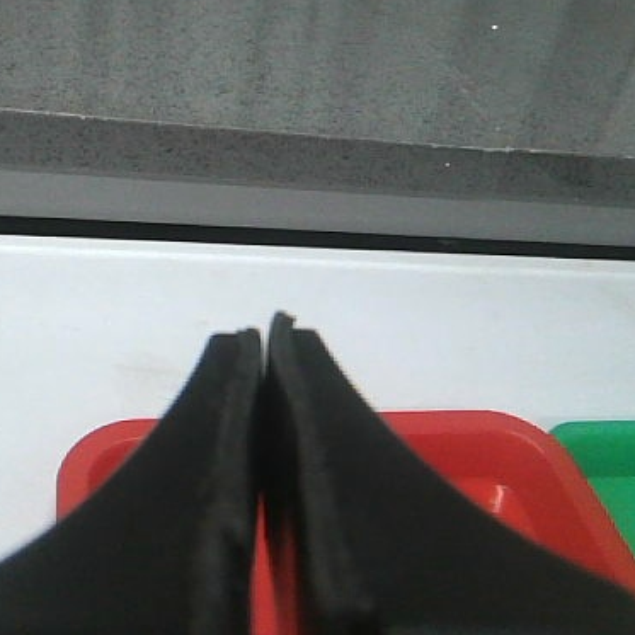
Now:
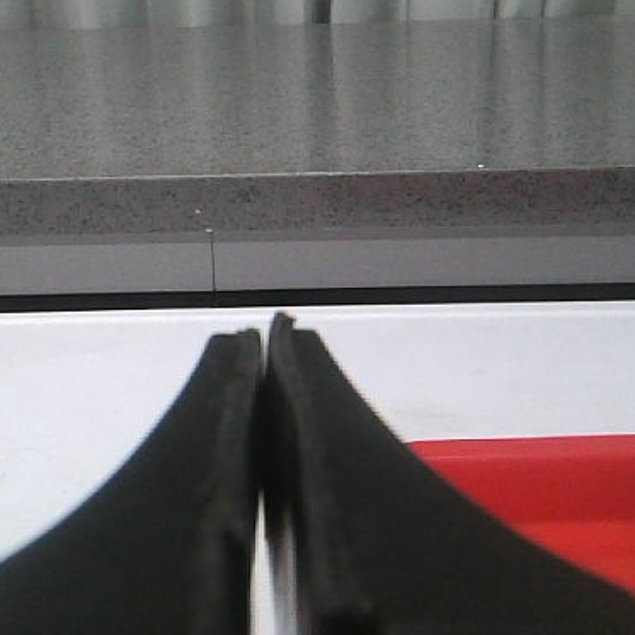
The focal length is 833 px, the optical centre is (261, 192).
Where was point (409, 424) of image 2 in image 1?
[131, 383]
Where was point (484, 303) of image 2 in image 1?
[221, 242]
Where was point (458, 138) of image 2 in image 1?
[217, 81]
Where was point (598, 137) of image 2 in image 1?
[345, 96]
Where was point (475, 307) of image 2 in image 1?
[211, 249]
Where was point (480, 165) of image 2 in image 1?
[232, 122]
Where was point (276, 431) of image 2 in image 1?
on the gripper
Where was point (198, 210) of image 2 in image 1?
out of view
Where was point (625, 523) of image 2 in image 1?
hidden
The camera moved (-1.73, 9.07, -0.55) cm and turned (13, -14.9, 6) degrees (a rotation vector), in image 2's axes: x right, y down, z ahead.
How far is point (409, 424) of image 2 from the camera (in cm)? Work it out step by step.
In image 1: (131, 383)
Lens distortion: small
Corrected for the turn = (131, 383) rotated by (-13, 14.9, -6) degrees = (381, 598)
Parallax in y = 598 - 424 = 174 px
Pixels from centre = 598 - 192 = 406 px
Depth = (focal length * move down - pixels from centre * move ahead) / parallax = (833 * 9.07 - 406 * (-0.55)) / 174 = (7555.31 - (-223.3)) / 174 = 7778.61 / 174 = 44.7 cm
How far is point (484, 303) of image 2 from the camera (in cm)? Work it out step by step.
In image 1: (221, 242)
Lens distortion: small
Corrected for the turn = (221, 242) rotated by (-13, 14.9, -6) degrees = (460, 434)
Parallax in y = 434 - 303 = 131 px
Pixels from centre = 434 - 192 = 242 px
Depth = (focal length * move down - pixels from centre * move ahead) / parallax = (833 * 9.07 - 242 * (-0.55)) / 131 = (7555.31 - (-133.1)) / 131 = 7688.41 / 131 = 58.7 cm
